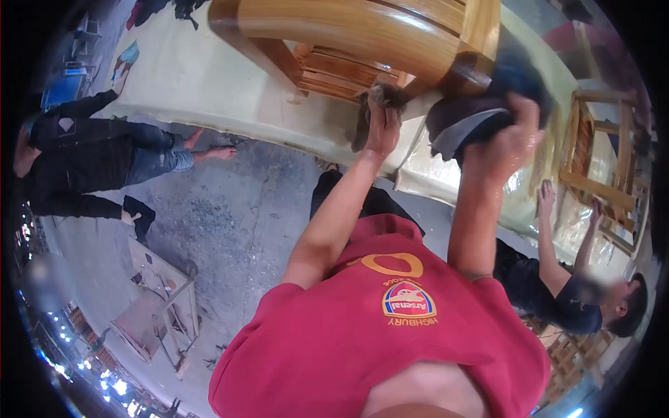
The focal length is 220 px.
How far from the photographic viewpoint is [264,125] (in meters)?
0.598

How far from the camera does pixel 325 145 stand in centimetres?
62.1

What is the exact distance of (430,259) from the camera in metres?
0.336

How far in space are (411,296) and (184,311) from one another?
96.63 inches

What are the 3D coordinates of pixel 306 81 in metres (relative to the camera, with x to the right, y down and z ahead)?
(-0.076, -0.293, 0.419)

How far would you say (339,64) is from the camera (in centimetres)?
41.6

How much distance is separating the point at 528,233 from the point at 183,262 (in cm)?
266.5

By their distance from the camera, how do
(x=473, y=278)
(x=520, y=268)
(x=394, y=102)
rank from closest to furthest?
1. (x=473, y=278)
2. (x=394, y=102)
3. (x=520, y=268)

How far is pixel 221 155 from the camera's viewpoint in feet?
4.370

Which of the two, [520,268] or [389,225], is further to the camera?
[520,268]

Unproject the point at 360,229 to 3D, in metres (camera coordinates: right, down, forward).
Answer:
(0.048, 0.044, 0.511)

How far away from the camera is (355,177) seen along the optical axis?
38.6 cm

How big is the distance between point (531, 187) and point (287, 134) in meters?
0.915

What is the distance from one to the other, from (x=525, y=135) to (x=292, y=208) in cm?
146.6

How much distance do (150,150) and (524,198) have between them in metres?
1.671

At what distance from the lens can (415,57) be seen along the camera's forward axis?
0.151 metres

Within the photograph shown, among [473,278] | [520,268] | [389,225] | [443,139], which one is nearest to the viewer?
[443,139]

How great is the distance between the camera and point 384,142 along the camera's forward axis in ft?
1.266

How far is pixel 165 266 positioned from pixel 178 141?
1300 millimetres

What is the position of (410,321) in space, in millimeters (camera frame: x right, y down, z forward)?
(70, 111, 187)

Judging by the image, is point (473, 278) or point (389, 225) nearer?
point (473, 278)

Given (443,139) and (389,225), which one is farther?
(389,225)

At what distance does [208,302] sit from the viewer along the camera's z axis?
1.899 meters
